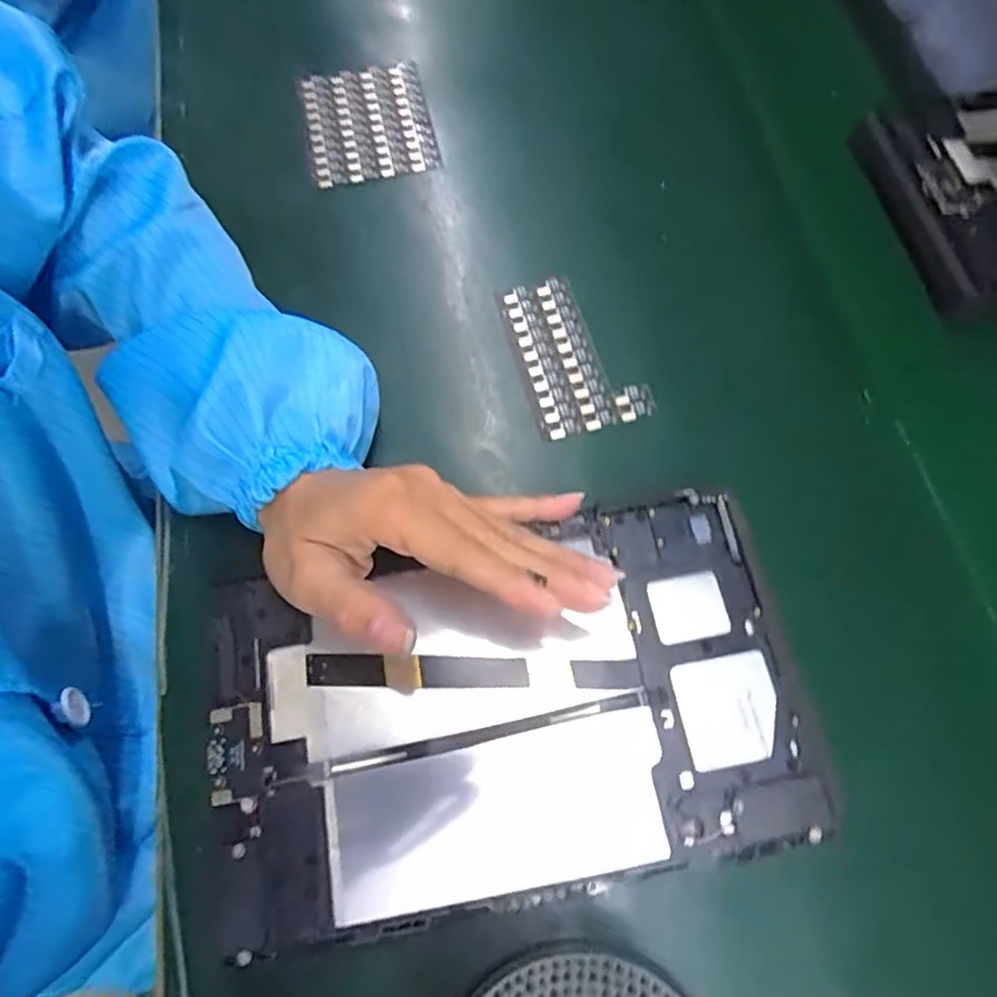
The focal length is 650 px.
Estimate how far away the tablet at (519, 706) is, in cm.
27.6
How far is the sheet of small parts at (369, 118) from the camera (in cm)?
43.8
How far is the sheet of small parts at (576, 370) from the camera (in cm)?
36.5
